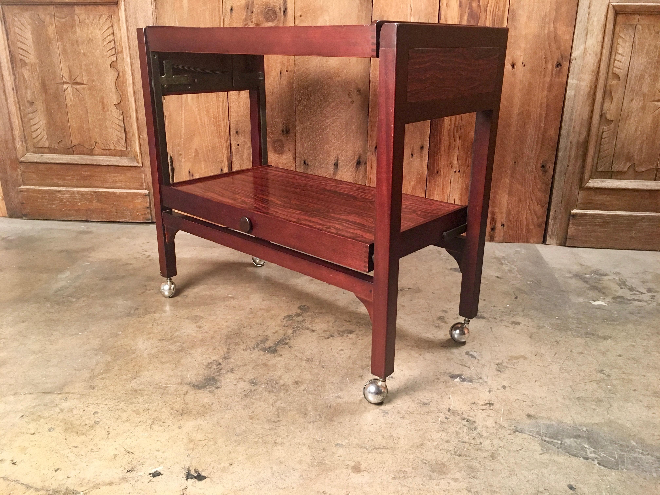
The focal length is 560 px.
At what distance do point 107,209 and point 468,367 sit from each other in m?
1.95

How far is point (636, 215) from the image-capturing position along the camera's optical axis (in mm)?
2375

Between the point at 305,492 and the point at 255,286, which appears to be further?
the point at 255,286

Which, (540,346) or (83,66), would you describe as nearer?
(540,346)

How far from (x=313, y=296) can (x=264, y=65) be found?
0.97 meters

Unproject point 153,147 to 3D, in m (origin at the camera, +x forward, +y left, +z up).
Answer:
(1.87, 0.59, 0.34)

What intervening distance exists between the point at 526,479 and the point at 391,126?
2.61 feet

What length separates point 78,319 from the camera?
1814 millimetres

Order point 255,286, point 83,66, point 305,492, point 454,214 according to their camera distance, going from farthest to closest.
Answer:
1. point 83,66
2. point 255,286
3. point 454,214
4. point 305,492

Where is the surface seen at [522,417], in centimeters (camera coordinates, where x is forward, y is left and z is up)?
(136, -47, -41)

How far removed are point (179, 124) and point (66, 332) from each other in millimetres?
1175

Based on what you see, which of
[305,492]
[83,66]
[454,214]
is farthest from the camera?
[83,66]

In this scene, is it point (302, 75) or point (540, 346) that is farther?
point (302, 75)

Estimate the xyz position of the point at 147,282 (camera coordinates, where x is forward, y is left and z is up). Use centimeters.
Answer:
(210, 68, -13)

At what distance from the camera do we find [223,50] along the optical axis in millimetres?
1499

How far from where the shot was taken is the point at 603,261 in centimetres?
230

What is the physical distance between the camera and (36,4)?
2.46 metres

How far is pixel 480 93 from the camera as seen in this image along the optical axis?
1448 mm

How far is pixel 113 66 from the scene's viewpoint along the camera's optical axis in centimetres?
253

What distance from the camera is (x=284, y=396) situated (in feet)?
4.70

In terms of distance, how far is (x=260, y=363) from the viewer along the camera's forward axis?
158 cm

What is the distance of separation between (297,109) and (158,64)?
792 millimetres

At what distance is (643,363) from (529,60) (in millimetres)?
1267
